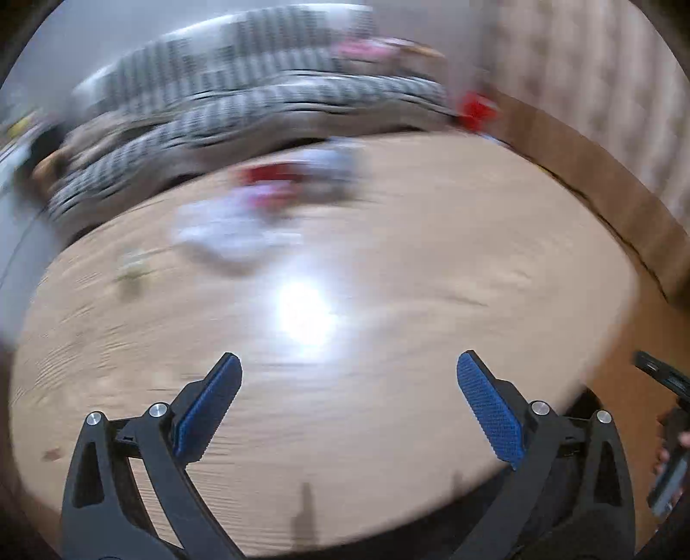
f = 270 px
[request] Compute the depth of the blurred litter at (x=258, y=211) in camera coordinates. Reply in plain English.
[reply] It's about 12.7 inches away.
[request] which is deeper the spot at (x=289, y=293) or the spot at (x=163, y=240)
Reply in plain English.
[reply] Farther: the spot at (x=163, y=240)
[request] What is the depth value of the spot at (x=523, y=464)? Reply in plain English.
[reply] It's roughly 1.7 inches from the lens.
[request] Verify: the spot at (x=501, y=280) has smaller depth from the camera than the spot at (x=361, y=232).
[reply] yes
